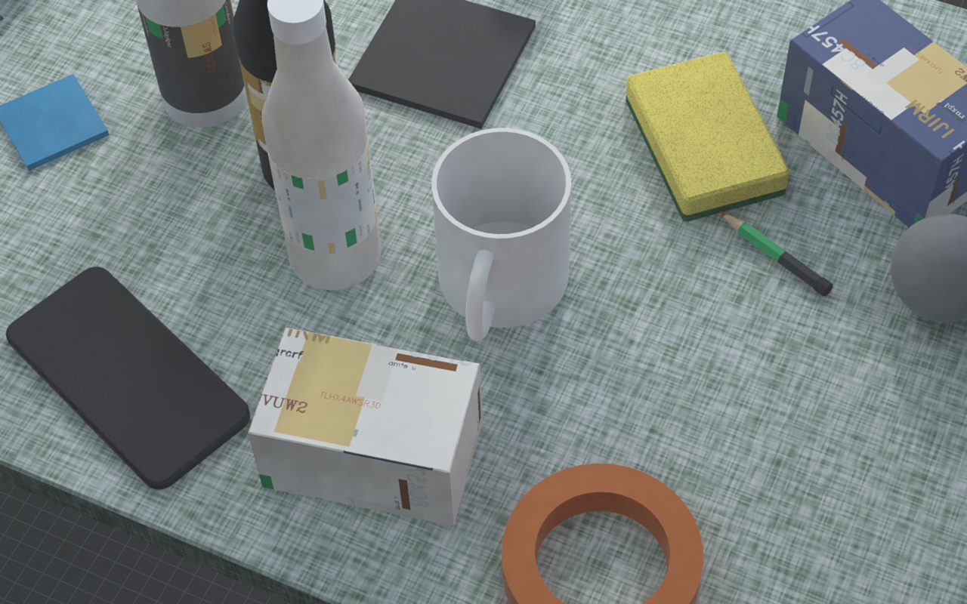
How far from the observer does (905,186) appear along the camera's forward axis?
3.703 feet

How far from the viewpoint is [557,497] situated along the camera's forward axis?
1.022 m

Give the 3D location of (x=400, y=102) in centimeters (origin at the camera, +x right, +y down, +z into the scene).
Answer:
(-5.7, -13.7, 121.9)

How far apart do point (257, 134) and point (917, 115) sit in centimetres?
41.6

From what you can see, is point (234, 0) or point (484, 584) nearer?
point (484, 584)

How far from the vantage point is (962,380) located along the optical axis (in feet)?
3.567

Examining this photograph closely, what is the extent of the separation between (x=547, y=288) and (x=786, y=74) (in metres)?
0.223

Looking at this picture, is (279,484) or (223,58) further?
(223,58)

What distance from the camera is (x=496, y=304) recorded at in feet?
3.594

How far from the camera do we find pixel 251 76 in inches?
42.84

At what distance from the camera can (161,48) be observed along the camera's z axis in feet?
3.786

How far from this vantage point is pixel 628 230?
115.6cm

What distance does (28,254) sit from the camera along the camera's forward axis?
1.157m

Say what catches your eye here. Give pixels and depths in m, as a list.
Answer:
- mug (502, 201): 1.140 m

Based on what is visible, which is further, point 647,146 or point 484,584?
point 647,146

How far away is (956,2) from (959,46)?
36.28 inches

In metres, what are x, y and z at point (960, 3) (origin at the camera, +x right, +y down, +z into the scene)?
(0.565, -0.354, 2.112)

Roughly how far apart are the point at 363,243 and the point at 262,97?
109 millimetres
